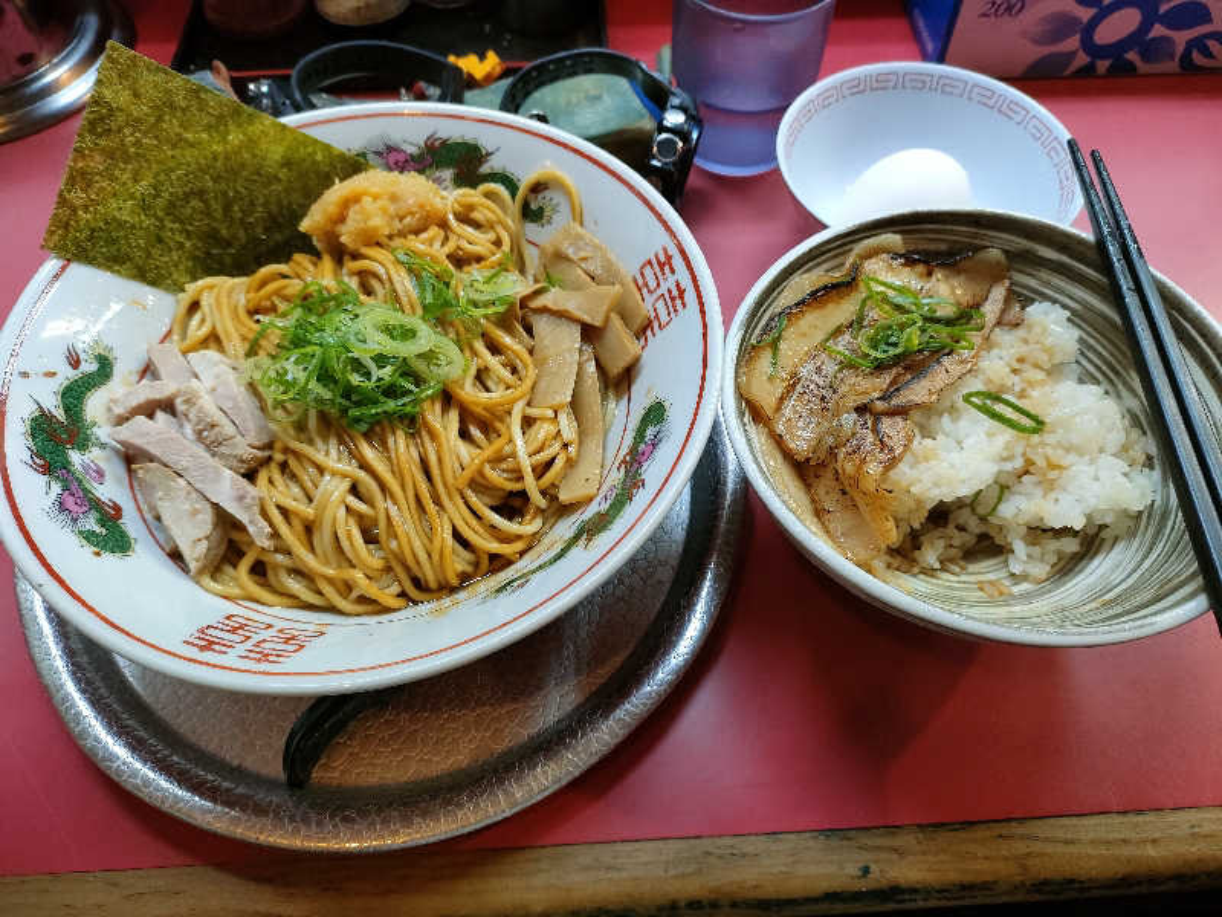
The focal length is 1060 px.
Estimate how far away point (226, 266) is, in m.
0.344
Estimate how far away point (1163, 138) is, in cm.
43.9
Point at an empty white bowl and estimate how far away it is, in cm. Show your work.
Position in the image: (923, 121)
Endpoints: (776, 133), (1066, 155)
Size in the image = √((1066 − 776)² + (155 − 133)²) = 291 px
Actual size ≈ 11.3 cm
Depth = focal length × actual size ÷ size in the image = 1060 × 11.3 ÷ 291 = 41.2 cm
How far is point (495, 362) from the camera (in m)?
0.314
